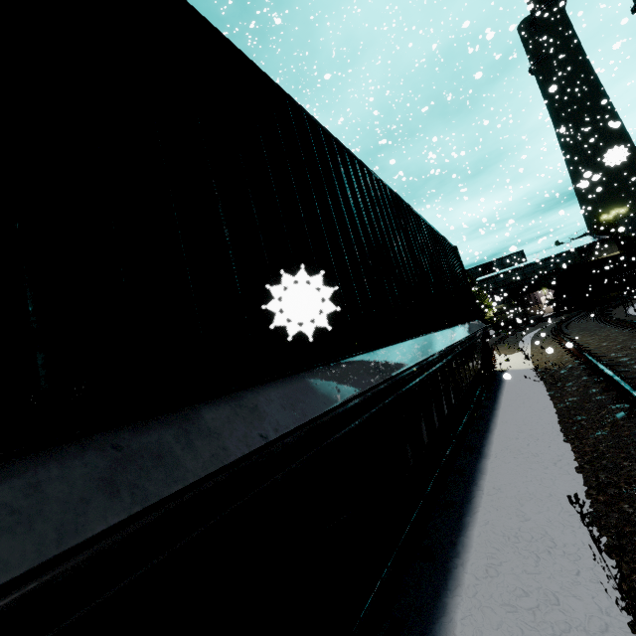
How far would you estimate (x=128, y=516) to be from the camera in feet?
2.60

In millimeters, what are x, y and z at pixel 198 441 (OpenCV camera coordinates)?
(-402, 415, 1066)

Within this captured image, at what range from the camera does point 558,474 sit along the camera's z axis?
10.8 feet

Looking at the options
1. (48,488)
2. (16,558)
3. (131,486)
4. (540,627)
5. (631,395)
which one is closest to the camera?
(16,558)

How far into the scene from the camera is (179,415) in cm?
111

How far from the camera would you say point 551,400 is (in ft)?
19.2

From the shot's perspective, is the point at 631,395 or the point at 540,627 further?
the point at 631,395

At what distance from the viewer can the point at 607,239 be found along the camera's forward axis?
139 feet

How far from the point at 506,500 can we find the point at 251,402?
2916 millimetres

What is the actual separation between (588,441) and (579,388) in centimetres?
266

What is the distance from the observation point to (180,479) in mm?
933

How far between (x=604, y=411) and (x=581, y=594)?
3.57 m

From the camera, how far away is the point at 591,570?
2.08m

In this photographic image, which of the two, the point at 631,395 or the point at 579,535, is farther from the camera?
the point at 631,395

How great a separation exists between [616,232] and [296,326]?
73688 mm

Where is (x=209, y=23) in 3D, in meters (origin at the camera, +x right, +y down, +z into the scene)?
(-0.72, -1.96, 2.12)

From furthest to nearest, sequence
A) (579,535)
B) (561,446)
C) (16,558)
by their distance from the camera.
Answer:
(561,446)
(579,535)
(16,558)

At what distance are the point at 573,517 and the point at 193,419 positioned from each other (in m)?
3.25

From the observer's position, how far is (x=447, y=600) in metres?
2.00

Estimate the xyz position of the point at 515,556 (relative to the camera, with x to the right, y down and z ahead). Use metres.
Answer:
(1.42, 1.72, 2.29)

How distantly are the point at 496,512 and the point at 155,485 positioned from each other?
306 centimetres

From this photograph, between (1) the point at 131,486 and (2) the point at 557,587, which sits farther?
(2) the point at 557,587

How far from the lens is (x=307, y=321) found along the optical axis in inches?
27.4
